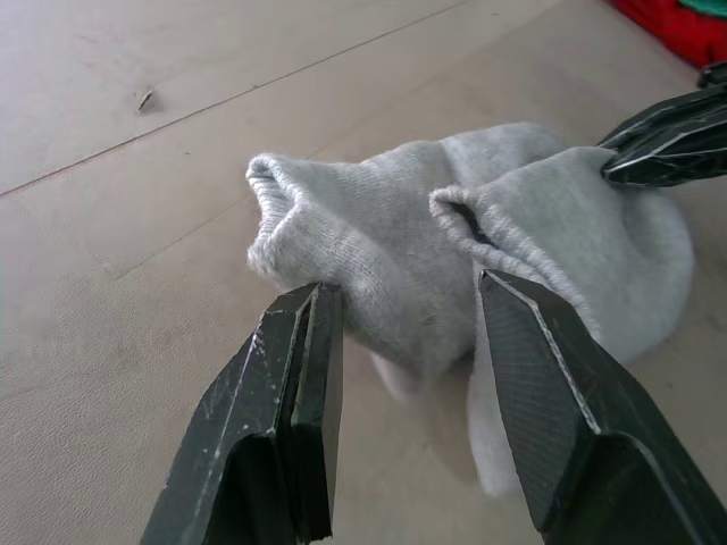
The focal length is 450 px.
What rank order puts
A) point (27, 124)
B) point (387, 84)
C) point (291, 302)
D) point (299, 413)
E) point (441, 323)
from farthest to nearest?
point (387, 84)
point (27, 124)
point (441, 323)
point (291, 302)
point (299, 413)

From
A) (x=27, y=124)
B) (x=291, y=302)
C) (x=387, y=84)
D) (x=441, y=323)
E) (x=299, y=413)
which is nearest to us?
(x=299, y=413)

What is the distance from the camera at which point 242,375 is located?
0.065 meters

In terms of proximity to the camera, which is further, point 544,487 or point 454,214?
point 454,214

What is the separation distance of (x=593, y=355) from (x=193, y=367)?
0.111 m

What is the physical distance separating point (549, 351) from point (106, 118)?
0.184m

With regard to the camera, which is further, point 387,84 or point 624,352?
point 387,84

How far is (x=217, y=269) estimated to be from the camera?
157mm

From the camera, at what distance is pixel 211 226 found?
0.550ft

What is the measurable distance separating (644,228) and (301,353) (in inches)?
6.34

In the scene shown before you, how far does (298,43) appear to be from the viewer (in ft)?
0.758

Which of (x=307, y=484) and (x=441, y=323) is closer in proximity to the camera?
(x=307, y=484)

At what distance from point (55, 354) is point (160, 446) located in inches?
1.64

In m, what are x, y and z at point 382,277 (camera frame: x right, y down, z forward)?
(0.004, 0.002, 0.100)

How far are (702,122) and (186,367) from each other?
8.22 inches

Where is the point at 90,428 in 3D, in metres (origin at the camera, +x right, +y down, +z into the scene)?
(-0.074, 0.043, 0.119)

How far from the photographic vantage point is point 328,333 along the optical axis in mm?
76

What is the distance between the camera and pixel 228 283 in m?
0.155

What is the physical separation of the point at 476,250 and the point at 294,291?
0.059 m

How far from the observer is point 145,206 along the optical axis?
164 millimetres

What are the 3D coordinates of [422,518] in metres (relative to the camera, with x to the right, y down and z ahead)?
(0.016, 0.071, 0.127)

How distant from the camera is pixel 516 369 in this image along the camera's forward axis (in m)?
0.079

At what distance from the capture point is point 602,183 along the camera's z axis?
0.574 feet
